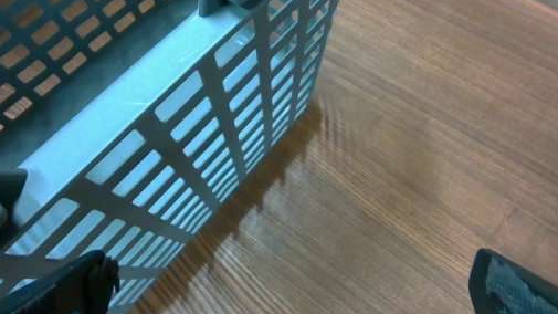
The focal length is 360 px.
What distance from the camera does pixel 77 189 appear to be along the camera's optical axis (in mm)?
138

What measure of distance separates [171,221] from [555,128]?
423mm

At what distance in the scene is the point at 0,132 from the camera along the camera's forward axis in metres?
0.374

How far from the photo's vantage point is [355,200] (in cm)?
37.7

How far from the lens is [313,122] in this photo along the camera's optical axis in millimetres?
415

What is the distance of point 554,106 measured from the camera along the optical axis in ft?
1.329

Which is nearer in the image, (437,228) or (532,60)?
(437,228)

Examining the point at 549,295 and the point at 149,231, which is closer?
the point at 549,295

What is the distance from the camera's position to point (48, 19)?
34.8cm

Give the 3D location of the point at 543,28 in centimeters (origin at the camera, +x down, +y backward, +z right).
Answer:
(-16.9, -44.8, 34.8)

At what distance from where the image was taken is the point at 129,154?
0.153 meters

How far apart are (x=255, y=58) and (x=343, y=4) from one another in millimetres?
343

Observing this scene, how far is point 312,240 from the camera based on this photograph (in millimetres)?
364

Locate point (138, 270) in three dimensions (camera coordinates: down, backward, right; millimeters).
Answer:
(80, -261, -100)

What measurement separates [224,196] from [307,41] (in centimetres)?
16.2

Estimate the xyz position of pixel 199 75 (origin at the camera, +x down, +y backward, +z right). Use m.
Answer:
(-0.035, -0.156, -0.034)

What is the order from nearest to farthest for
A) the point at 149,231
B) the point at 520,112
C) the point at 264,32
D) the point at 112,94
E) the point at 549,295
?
the point at 549,295 → the point at 112,94 → the point at 264,32 → the point at 149,231 → the point at 520,112

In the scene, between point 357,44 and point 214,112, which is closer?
point 214,112

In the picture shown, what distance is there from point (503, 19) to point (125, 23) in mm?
480

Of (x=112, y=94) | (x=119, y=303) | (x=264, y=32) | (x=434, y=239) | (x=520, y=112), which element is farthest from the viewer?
(x=520, y=112)

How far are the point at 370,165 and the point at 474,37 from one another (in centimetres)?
23.3

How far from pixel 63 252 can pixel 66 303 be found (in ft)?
0.295

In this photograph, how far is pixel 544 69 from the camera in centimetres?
42.5
